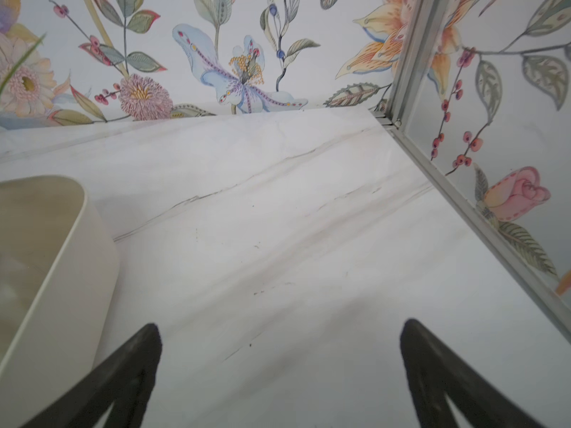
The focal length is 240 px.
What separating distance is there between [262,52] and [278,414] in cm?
43.5

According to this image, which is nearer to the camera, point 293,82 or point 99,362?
point 99,362

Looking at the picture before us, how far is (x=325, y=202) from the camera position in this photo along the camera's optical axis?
0.901 feet

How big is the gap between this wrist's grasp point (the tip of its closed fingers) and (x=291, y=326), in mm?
93

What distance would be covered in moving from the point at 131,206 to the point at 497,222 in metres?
0.44

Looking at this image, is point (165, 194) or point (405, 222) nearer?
point (405, 222)

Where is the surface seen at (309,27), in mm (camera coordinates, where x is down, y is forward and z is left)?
(-279, 374, -38)

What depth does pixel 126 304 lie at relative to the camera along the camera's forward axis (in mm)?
194

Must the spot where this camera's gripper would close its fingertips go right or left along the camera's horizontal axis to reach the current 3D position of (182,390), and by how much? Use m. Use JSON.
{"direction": "left", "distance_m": 0.064}

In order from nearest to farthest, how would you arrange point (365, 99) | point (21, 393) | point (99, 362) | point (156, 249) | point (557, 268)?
1. point (21, 393)
2. point (99, 362)
3. point (156, 249)
4. point (557, 268)
5. point (365, 99)

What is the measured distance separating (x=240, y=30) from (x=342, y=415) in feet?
1.47

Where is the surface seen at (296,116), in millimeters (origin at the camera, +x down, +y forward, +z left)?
(-163, 424, -19)

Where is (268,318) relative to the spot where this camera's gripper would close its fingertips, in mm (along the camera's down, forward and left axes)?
(28, 91, 11)

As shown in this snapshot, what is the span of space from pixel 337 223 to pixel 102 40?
43.0 cm

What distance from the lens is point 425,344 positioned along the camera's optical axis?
0.252 ft

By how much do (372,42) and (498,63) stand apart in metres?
0.19

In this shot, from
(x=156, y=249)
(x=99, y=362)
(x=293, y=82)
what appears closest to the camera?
(x=99, y=362)

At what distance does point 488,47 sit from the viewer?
0.973ft

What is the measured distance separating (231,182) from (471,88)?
0.34 meters

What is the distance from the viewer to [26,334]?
0.367 feet

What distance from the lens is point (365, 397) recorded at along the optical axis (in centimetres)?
15.6

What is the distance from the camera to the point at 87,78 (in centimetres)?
37.2

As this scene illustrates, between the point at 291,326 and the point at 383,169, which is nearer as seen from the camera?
the point at 291,326

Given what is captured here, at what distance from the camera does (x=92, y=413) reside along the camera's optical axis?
0.225ft

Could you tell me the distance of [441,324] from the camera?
0.19 metres

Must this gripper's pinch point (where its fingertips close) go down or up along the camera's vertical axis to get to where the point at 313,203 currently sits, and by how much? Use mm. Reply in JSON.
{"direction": "up", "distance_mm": 59}

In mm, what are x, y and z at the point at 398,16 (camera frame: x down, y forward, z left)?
(-298, 383, -182)
